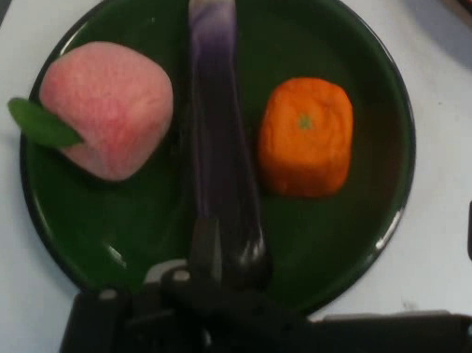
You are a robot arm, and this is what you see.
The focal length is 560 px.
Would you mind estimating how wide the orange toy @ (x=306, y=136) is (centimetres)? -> 5.1 centimetres
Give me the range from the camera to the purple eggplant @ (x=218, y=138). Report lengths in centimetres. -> 32.0 centimetres
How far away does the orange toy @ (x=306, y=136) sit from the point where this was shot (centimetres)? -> 30.3 centimetres
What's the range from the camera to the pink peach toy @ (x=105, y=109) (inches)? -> 11.6 inches
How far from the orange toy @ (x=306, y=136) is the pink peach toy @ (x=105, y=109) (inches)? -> 4.2 inches
